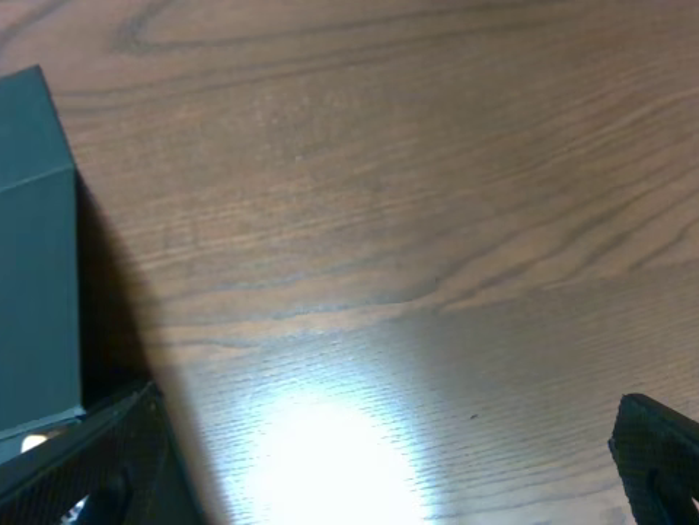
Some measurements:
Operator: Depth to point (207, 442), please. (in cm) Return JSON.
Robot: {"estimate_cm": 37.5}
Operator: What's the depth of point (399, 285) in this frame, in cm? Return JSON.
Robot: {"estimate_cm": 35.2}
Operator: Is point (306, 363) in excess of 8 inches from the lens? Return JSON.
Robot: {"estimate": true}
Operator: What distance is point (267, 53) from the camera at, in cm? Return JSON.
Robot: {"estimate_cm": 34.9}
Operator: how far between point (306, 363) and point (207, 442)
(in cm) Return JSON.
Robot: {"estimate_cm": 10.0}
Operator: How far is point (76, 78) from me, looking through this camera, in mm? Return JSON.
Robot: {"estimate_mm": 363}
